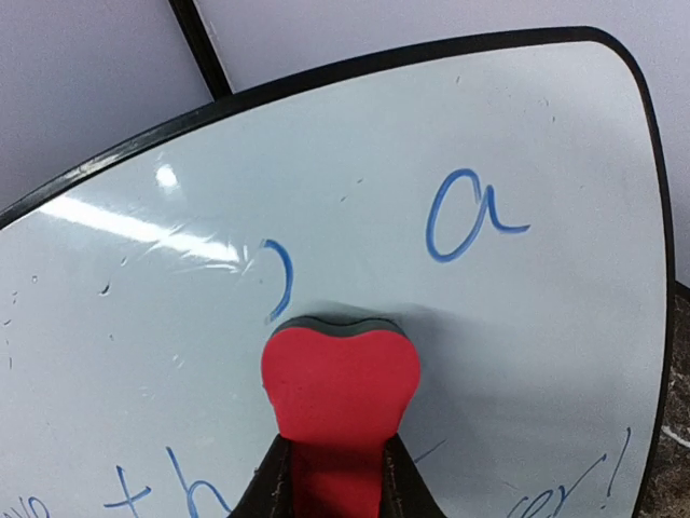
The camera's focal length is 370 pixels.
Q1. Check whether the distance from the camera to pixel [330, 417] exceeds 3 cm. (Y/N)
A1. Y.

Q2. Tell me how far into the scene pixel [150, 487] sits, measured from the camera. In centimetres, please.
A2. About 11.1 cm.

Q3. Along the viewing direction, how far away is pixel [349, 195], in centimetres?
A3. About 9.6 cm.

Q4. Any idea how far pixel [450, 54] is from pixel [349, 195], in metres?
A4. About 0.051 m.

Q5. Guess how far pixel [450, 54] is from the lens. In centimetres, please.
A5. About 9.0 cm.

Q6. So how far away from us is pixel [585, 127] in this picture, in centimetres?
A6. About 9.4 cm.

